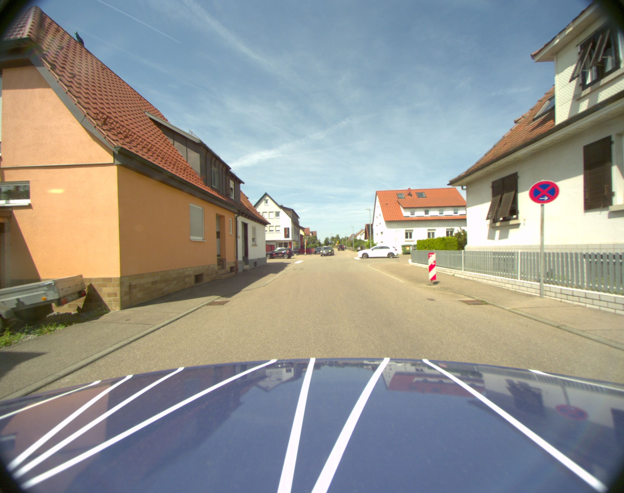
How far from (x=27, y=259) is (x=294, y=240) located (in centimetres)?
3866

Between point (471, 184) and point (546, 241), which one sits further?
point (471, 184)

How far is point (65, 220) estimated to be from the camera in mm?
5350

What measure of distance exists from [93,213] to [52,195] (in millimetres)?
1163

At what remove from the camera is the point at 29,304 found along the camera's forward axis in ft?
13.3

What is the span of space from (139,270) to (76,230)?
5.22 ft

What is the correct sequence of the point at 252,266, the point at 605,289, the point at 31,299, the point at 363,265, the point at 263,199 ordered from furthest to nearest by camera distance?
1. the point at 263,199
2. the point at 363,265
3. the point at 252,266
4. the point at 605,289
5. the point at 31,299

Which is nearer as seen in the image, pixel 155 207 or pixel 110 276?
pixel 110 276

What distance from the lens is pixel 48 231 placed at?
212 inches

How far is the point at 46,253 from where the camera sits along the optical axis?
5.38 metres

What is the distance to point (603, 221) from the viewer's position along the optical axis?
5296 mm

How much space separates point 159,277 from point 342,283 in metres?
6.68

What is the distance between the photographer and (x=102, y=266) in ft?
17.5

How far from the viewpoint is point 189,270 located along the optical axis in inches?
326

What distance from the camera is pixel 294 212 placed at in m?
47.5

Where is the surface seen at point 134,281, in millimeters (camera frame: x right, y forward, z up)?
(-4746, 5823, -851)

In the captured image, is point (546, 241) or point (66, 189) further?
point (546, 241)

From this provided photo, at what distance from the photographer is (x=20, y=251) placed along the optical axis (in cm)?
540

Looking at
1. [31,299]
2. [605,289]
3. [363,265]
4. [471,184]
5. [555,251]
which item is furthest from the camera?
[363,265]

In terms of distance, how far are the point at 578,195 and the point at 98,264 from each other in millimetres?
12403

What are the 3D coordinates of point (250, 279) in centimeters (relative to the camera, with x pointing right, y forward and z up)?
(-322, 1114, -157)

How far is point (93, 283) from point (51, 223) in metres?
1.82

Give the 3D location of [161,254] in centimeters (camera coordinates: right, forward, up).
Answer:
(-475, 688, -18)
